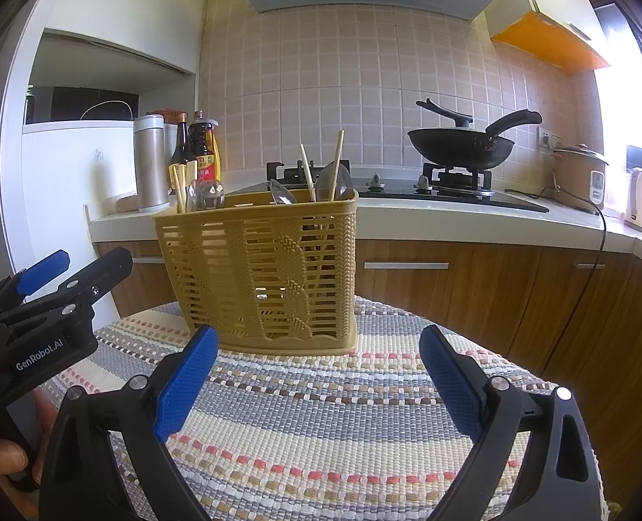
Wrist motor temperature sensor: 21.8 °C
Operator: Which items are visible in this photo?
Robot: Plastic basket, utensils, lidded wok, gas hob, bottles, metallic flask, small cooker, woven cloth, gripper.
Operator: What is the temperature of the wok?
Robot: The temperature of the wok cannot be determined from the photo.
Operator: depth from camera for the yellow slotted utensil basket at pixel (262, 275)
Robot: 21 cm.
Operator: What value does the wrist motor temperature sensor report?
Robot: The wrist motor temperature sensor reports 21.8 °C.
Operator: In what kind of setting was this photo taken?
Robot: The photo was taken in a domestic kitchen.
